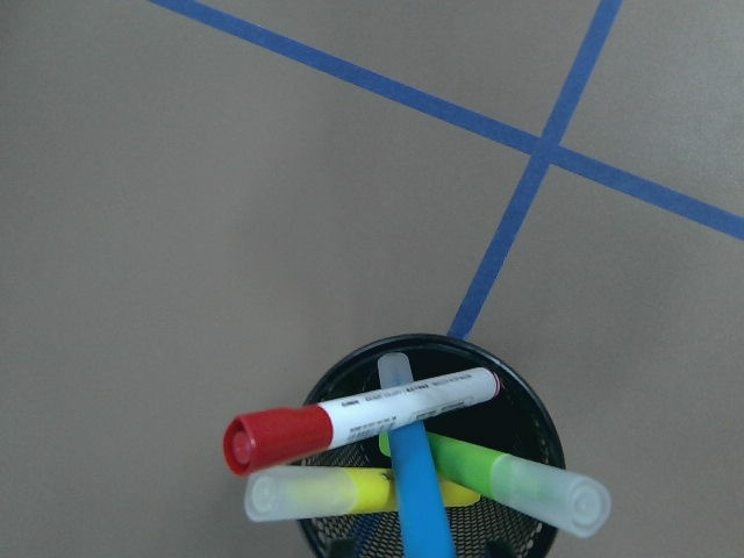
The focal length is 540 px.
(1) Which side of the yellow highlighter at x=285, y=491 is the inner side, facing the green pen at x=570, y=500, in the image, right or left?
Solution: Right.
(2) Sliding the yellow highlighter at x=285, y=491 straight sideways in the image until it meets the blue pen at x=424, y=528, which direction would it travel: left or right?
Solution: Right.
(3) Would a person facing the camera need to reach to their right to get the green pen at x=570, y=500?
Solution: No.
